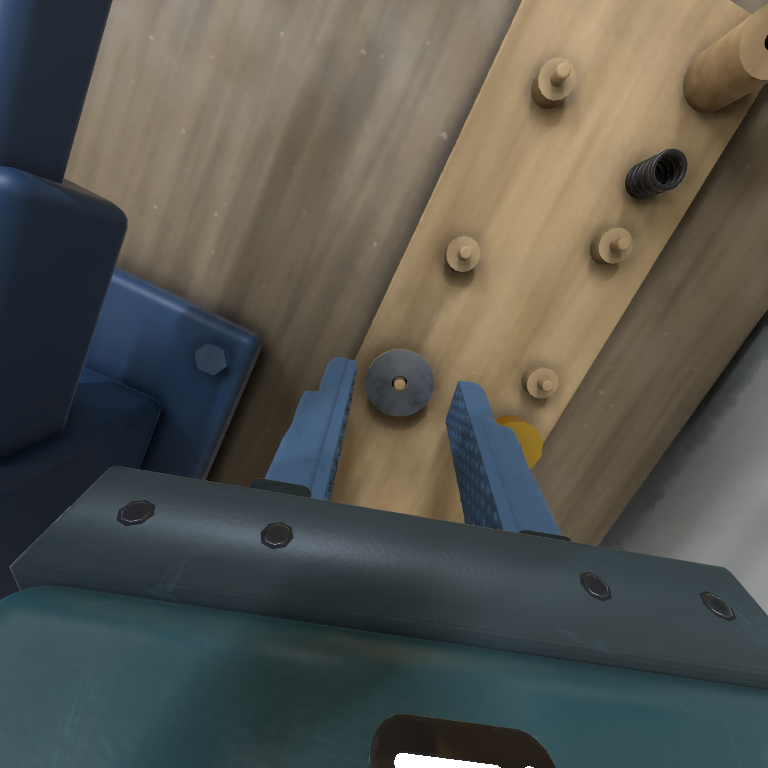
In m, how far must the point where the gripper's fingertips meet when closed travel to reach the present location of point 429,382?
0.018

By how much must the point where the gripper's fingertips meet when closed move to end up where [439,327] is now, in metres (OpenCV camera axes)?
(0.017, -0.028, 0.017)

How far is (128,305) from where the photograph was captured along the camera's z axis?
15.9 centimetres

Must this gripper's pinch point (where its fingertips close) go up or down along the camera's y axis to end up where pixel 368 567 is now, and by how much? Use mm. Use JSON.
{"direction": "down", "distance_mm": 24}

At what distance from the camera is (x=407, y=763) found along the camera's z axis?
0.036 meters

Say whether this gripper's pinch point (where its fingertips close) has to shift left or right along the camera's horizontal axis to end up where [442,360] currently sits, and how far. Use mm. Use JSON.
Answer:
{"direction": "right", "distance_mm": 19}

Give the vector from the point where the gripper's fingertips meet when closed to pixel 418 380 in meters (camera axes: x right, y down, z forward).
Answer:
(0.007, -0.005, 0.012)

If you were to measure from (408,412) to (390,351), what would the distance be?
1.12 inches

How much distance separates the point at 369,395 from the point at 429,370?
28 millimetres

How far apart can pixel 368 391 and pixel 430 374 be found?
1.10 inches

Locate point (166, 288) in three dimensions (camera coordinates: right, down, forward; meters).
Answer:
(-0.099, -0.044, 0.172)

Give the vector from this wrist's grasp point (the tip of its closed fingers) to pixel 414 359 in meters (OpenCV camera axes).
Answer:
(0.006, -0.014, 0.010)

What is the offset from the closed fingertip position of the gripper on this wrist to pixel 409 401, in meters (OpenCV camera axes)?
(0.004, 0.005, 0.015)

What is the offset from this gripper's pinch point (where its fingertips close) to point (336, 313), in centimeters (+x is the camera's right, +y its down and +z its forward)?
(-3.0, -3.6, 2.3)

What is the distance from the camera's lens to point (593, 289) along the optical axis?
16.6 cm

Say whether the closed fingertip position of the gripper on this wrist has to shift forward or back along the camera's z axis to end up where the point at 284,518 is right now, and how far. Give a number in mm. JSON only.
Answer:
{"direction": "back", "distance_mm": 93}

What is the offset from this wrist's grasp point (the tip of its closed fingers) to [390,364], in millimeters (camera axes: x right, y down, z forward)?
(-5, -11, 11)

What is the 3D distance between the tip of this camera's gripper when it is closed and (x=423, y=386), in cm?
1.6

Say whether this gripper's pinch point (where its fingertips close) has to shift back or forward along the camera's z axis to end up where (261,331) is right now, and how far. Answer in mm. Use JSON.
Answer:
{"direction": "forward", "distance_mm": 25}

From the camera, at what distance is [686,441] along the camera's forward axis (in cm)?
20.4
